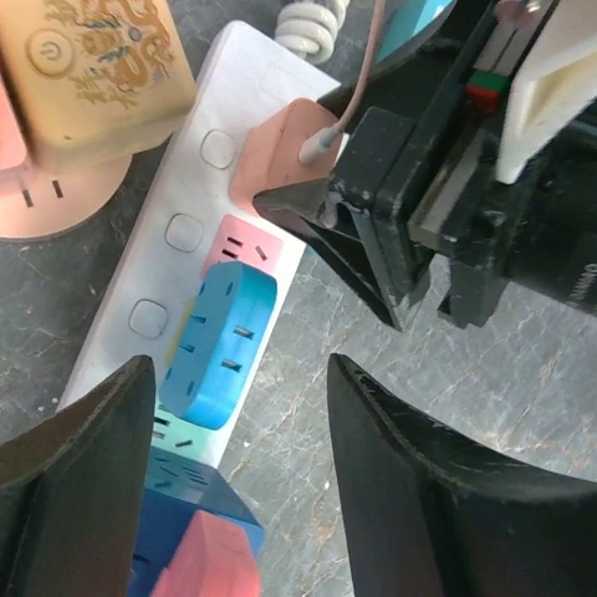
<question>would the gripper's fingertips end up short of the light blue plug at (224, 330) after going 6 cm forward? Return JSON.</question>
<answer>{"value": false}</answer>
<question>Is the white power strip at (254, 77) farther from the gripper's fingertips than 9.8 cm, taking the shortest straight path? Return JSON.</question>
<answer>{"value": true}</answer>
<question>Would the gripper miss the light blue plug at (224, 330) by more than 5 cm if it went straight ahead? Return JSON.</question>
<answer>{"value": false}</answer>
